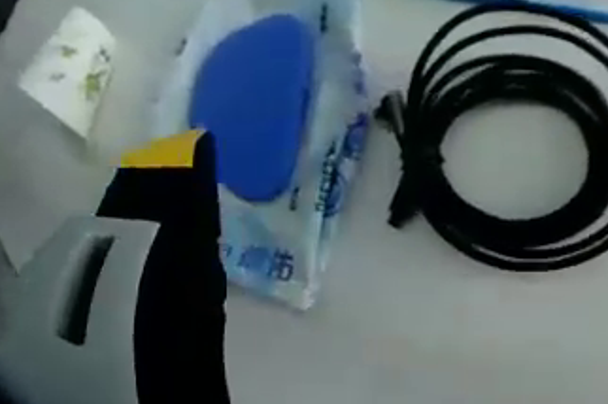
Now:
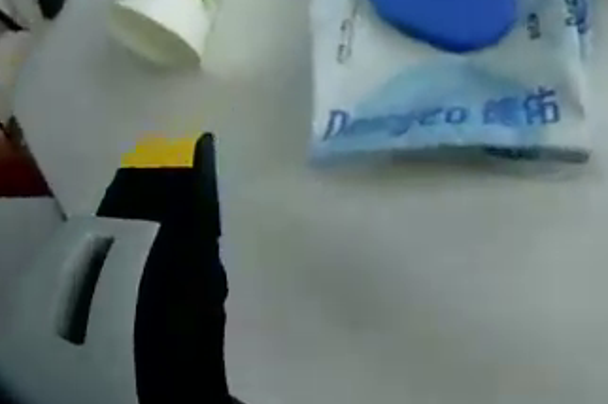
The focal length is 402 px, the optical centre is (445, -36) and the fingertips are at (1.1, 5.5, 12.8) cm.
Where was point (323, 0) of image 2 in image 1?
[159, 127]
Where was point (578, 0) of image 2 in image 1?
[334, 188]
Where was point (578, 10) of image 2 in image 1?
[330, 197]
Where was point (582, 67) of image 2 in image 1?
[318, 245]
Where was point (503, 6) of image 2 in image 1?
[279, 171]
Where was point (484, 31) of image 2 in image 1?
[258, 189]
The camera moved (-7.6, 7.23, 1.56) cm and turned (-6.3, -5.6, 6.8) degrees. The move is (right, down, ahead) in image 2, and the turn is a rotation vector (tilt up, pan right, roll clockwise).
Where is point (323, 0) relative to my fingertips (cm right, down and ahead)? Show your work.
Match in image 1: (159, 127)
Lens distortion: too large to triangulate
Depth by eye ~ 18.0 cm
Right of the camera ~ -5.7 cm
Down from the camera ~ 1.7 cm
Offset = (right, down, depth) - fingertips = (-5.7, 1.7, 18.0) - (1.1, 5.5, 12.8) = (-6.8, -3.8, 5.2) cm
Is that point where the fingertips would close? no
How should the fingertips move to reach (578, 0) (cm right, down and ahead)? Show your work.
Match in image 1: (334, 188)
Lens distortion: too large to triangulate
Depth by eye ~ 15.4 cm
Right of the camera ~ 5.3 cm
Down from the camera ~ 1.4 cm
Offset = (right, down, depth) - fingertips = (5.3, 1.4, 15.4) - (1.1, 5.5, 12.8) = (4.2, -4.1, 2.6) cm
Is that point where the fingertips would close? no
